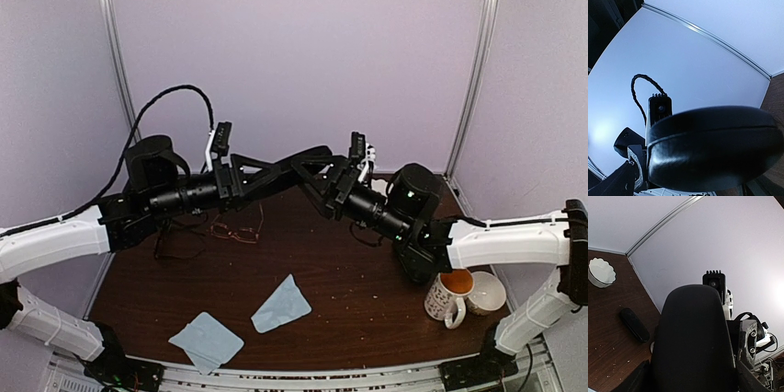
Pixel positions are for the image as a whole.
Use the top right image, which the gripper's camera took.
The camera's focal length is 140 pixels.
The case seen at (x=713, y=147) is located 0.059 m from the end effector's fingertips.
